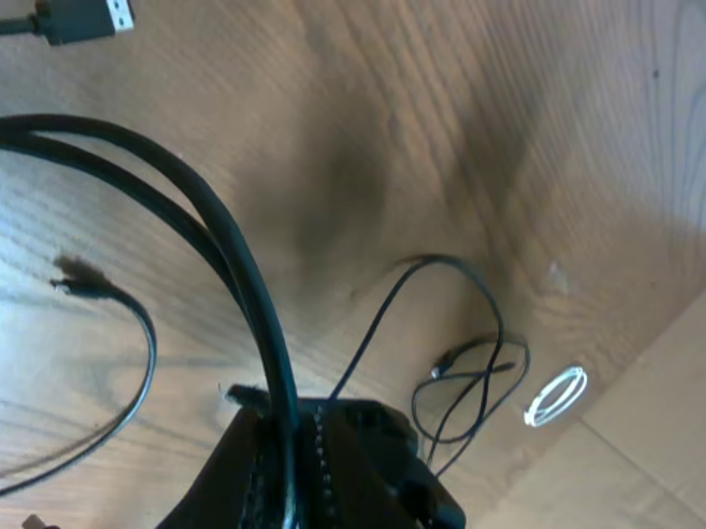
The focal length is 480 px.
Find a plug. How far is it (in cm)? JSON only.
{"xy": [72, 21], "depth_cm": 18.5}
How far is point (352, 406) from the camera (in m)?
0.226
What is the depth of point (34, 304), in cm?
24.2
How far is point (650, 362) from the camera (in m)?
0.859
